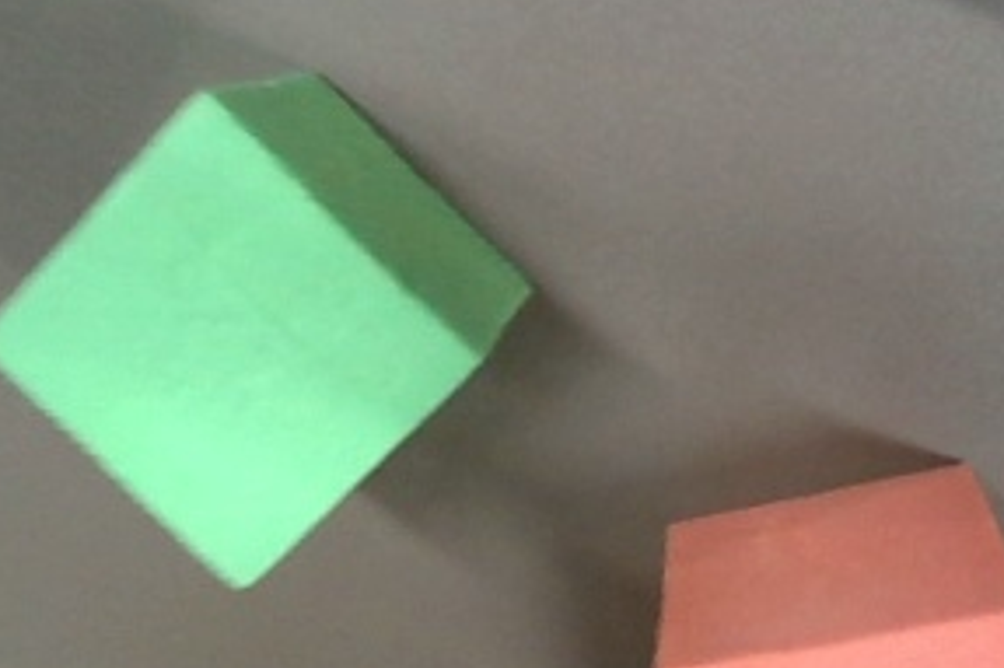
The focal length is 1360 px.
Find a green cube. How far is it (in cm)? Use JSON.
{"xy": [267, 306], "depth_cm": 21.1}
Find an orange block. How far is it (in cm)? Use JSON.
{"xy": [848, 627], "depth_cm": 22.2}
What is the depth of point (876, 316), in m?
0.263
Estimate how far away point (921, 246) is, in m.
0.259
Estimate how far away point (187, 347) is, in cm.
21.4
